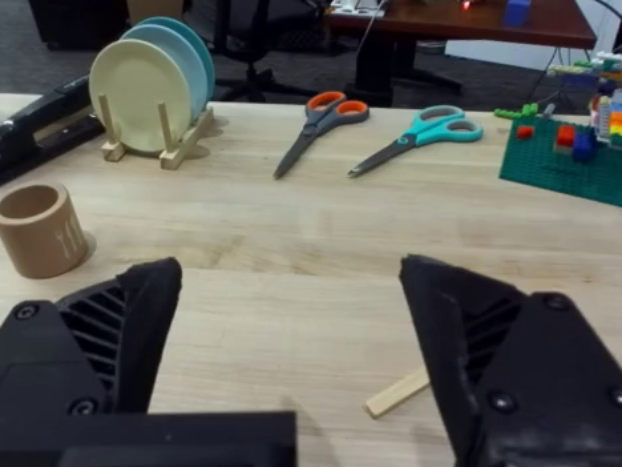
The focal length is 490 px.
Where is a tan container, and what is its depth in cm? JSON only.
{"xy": [47, 226], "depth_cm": 37.2}
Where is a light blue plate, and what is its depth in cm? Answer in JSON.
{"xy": [153, 33], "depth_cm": 51.3}
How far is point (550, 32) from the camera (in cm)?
118.8
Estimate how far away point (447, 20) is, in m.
1.247
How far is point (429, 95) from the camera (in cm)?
247.9
